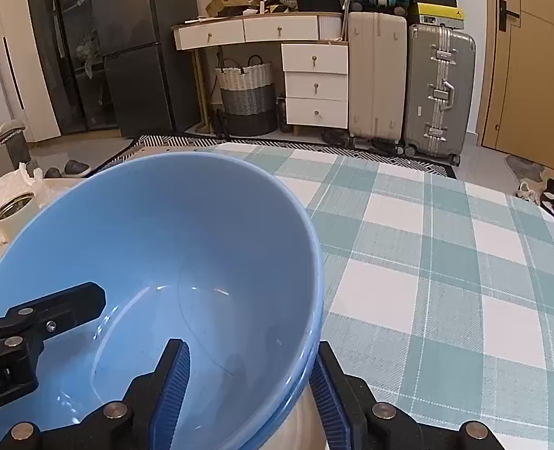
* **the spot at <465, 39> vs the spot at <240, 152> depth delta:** 756 mm
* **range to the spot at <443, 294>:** 316 mm
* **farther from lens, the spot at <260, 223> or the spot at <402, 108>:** The spot at <402, 108>
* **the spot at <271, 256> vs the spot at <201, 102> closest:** The spot at <271, 256>
